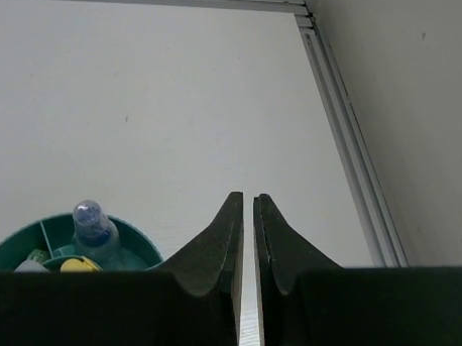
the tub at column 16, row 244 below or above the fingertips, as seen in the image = Below
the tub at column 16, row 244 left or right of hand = Left
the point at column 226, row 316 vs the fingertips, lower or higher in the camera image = Lower
